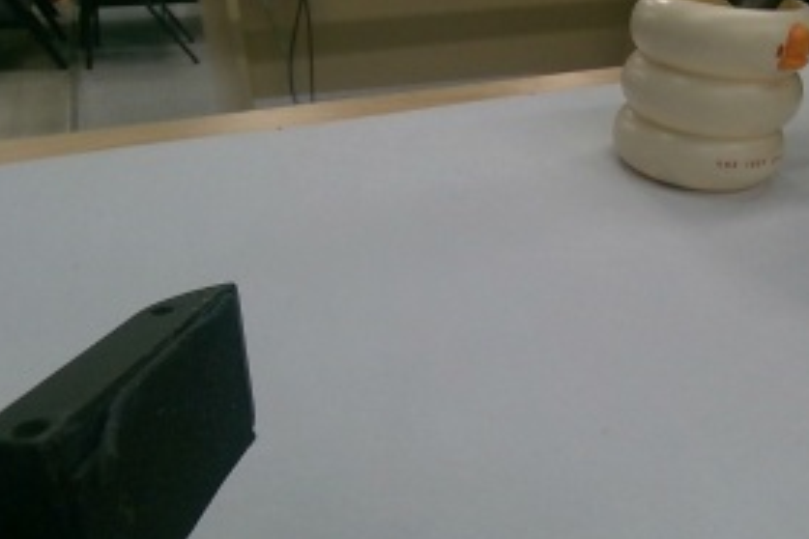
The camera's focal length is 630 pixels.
Q1. the cream holder how wide
Measure in mm. A rough figure will do. Leave out the unit.
A1. 96

